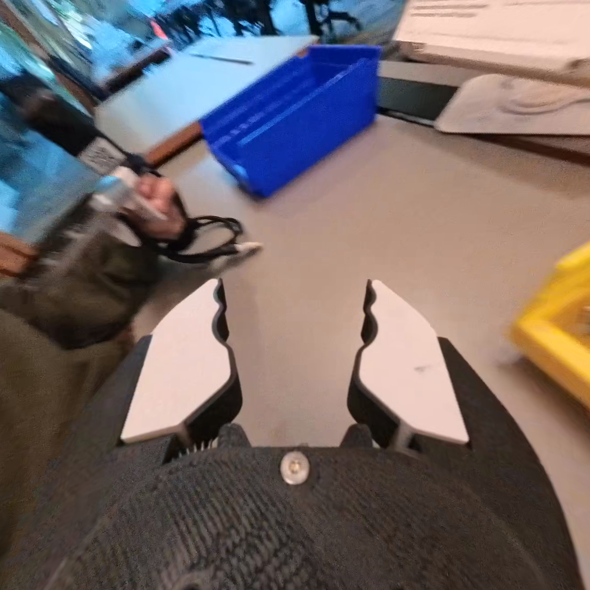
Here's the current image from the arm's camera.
### What's the distance from my viewpoint to the spot at pixel (221, 467)? Answer in a sentence.
From the viewpoint of this photo, the spot at pixel (221, 467) is 5.0 cm away.

### Tell me the distance from the viewpoint to the spot at pixel (425, 158). Answer in a sentence.
The distance between the lens and the spot at pixel (425, 158) is 37.3 cm.

### Could you estimate how far the spot at pixel (82, 66) is from the camera? Answer in a sentence.
Relative to the camera, the spot at pixel (82, 66) sits at a depth of 368.1 cm.

### For this image, determine the depth of the spot at pixel (559, 117). Answer in a sentence.
The spot at pixel (559, 117) appears at a camera distance of 32.5 cm.

### Please tell me the depth of the spot at pixel (42, 451) as seen from the camera. Answer in a sentence.
The camera depth at the spot at pixel (42, 451) is 25.1 cm.

